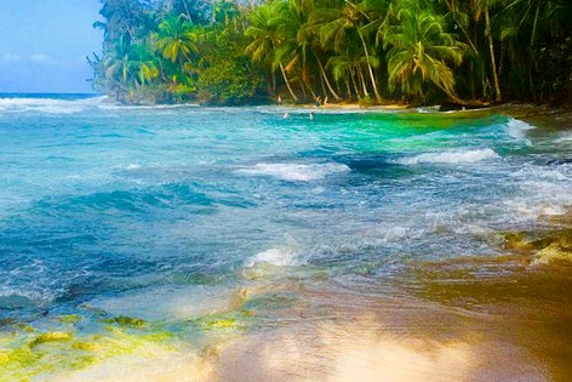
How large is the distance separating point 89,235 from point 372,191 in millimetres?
5042

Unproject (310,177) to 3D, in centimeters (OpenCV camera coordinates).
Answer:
(51, -29, 1278)

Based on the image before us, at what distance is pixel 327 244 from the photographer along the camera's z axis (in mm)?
7298

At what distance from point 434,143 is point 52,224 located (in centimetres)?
1276

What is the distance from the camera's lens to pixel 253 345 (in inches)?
169

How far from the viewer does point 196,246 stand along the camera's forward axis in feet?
25.0

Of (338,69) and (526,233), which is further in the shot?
(338,69)

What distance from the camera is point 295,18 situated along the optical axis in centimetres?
3975

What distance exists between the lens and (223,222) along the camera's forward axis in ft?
29.1

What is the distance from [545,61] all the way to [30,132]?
2137cm

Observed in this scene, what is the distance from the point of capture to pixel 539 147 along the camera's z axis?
15483mm

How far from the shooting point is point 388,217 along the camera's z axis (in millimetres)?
8601

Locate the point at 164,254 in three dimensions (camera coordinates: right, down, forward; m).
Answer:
(-1.49, 0.77, 7.36)

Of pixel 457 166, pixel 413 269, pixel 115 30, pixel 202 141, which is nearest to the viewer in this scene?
pixel 413 269

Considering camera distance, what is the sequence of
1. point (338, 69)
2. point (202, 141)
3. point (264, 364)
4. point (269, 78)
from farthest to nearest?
1. point (269, 78)
2. point (338, 69)
3. point (202, 141)
4. point (264, 364)

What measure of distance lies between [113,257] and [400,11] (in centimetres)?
2672

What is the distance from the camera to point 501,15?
26689 millimetres

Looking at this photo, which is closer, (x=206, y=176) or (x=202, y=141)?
(x=206, y=176)

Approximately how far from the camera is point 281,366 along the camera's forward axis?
3894 millimetres

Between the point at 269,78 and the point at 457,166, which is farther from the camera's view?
the point at 269,78

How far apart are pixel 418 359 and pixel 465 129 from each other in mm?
19516

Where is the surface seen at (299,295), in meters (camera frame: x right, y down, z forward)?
(0.12, 0.93, 5.45)

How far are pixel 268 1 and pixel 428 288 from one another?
163ft
